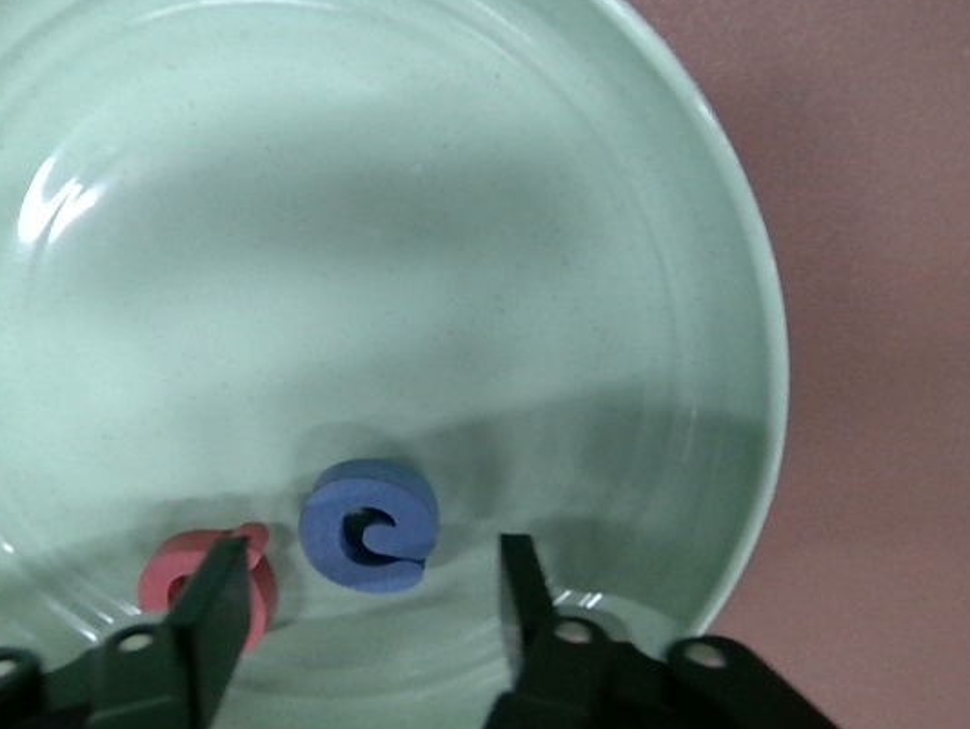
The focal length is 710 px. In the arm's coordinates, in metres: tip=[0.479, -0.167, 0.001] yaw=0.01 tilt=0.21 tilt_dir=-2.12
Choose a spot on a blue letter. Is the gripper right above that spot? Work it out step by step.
Blue letter: at (369, 524)
Going straight down, the gripper lands at: (372, 568)
Gap right in the picture ≈ 0.000 m
Gap up in the picture ≈ 0.011 m
Picture right, in the arm's axes = (cos(yaw), sin(yaw)) = (cos(0.01), sin(0.01)) = (1.000, 0.010)
Picture up, in the arm's axes = (-sin(yaw), cos(yaw)) = (-0.010, 1.000)
Move = gap right · picture right + gap up · picture up = 0.000 · (1.000, 0.010) + 0.011 · (-0.010, 1.000) = (0.000, 0.011) m
New position = tip + move = (0.479, -0.167) + (0.000, 0.011) = (0.479, -0.156) m
Distance to move = √(0.000² + 0.011²) = 0.011 m
Lined up (within 0.02 m)? 0.011 < 0.02, so yes
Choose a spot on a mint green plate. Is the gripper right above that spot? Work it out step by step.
Mint green plate: at (289, 200)
Going straight down, the gripper lands at: (372, 568)
Gap right in the picture ≈ -0.015 m
Gap up in the picture ≈ 0.084 m
Picture right, in the arm's axes = (cos(yaw), sin(yaw)) = (cos(0.01), sin(0.01)) = (1.000, 0.010)
Picture up, in the arm's axes = (-sin(yaw), cos(yaw)) = (-0.010, 1.000)
Move = gap right · picture right + gap up · picture up = -0.015 · (1.000, 0.010) + 0.084 · (-0.010, 1.000) = (-0.016, 0.084) m
New position = tip + move = (0.479, -0.167) + (-0.016, 0.084) = (0.463, -0.083) m
Distance to move = √((-0.016)² + 0.084²) = 0.086 m
Lined up (within 0.02 m)? 0.086 ≥ 0.02, so no
